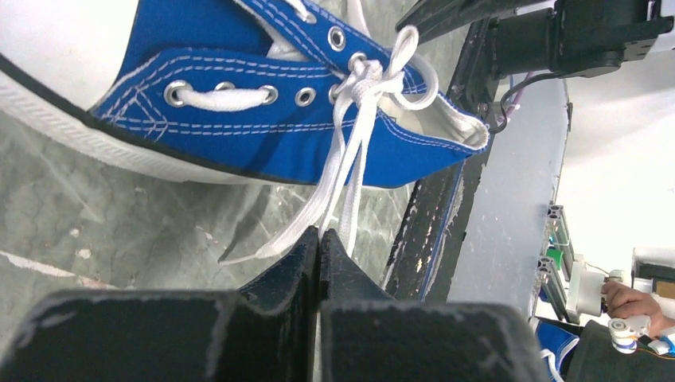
Query: As seen in the photo, which lies farther from the camera: the spot at pixel <21, 189> or the spot at pixel <555, 290>? Answer in a sentence.
Result: Of the two, the spot at pixel <21, 189> and the spot at pixel <555, 290>, the farther is the spot at pixel <555, 290>.
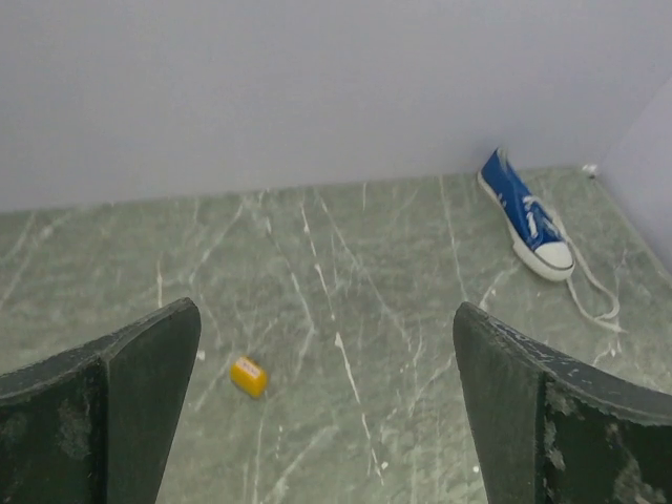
Query: As seen in the photo, which lies farther from the camera: the spot at pixel <368, 56> or the spot at pixel <269, 196>? Answer in a sentence.
Result: Of the two, the spot at pixel <368, 56> and the spot at pixel <269, 196>, the farther is the spot at pixel <269, 196>.
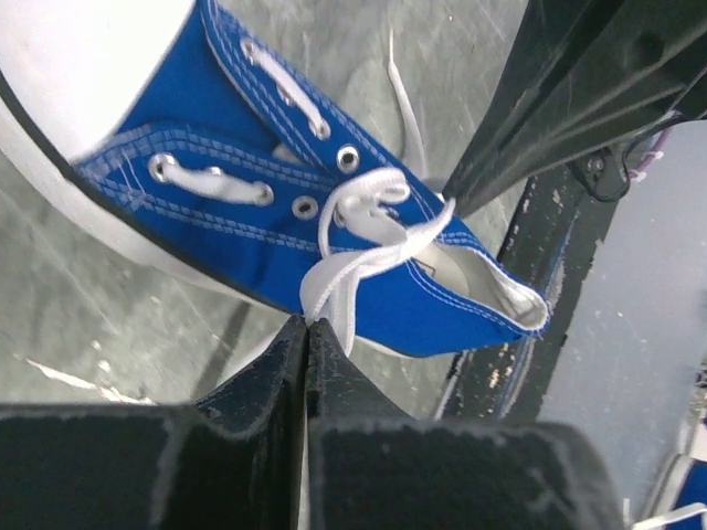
Query: As seen in the photo, which lies farther from the camera: the spot at pixel <544, 32> or the spot at pixel <313, 67>? Answer in a sentence.
Result: Of the two, the spot at pixel <544, 32> and the spot at pixel <313, 67>, the farther is the spot at pixel <313, 67>.
